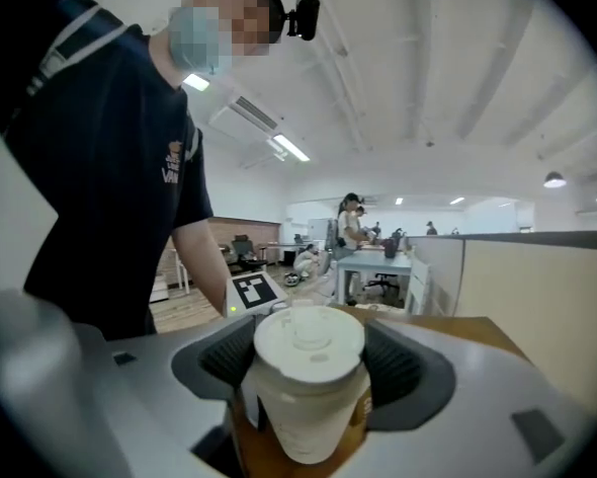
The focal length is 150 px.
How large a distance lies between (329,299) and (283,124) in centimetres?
347.6

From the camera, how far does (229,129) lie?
250.9 cm

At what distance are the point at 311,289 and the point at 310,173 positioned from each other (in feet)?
11.70

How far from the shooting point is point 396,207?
4122 millimetres

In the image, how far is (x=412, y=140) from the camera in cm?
287.9

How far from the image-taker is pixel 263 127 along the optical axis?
2185mm

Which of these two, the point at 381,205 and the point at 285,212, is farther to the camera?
the point at 285,212

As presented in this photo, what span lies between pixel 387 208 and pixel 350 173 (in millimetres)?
1613

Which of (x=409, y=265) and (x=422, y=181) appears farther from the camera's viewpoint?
(x=422, y=181)

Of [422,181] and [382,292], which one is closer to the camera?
[382,292]

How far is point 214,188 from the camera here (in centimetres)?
317.0

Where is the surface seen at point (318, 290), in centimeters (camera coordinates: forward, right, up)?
(271.4, 36.0, -94.9)

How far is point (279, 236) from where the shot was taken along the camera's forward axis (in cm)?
519.2

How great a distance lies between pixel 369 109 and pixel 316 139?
1.46m

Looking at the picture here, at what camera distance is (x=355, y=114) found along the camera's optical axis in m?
2.38

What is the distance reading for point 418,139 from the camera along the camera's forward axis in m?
2.71

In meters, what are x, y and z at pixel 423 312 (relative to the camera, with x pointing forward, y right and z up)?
(0.629, 0.679, -0.401)

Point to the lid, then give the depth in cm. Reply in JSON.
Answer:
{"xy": [308, 339], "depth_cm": 8.3}
